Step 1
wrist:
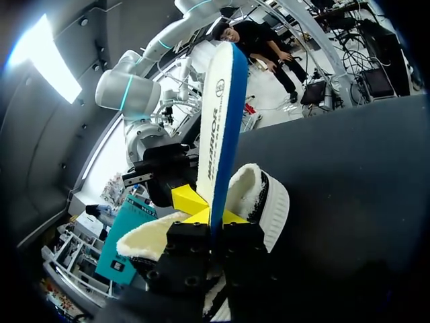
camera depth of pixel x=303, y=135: 0.175m.
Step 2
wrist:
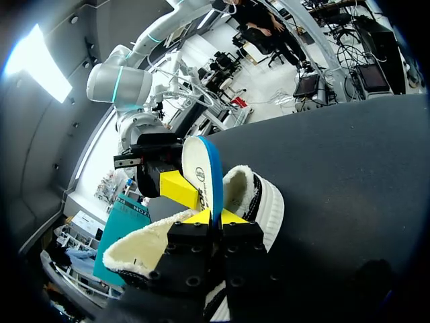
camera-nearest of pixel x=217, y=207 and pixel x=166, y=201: Pixel x=217, y=207.
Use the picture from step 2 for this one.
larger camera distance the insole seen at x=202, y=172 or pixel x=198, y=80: Pixel x=198, y=80.
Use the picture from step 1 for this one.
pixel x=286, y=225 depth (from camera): 0.125m.
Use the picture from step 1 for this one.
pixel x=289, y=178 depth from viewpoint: 0.158m.
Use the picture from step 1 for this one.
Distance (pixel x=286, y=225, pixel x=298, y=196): 0.034m.
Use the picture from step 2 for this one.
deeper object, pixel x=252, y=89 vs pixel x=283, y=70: Pixel x=252, y=89.
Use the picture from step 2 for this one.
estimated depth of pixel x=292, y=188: 0.134m.
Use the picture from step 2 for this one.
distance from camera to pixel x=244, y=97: 2.618m.
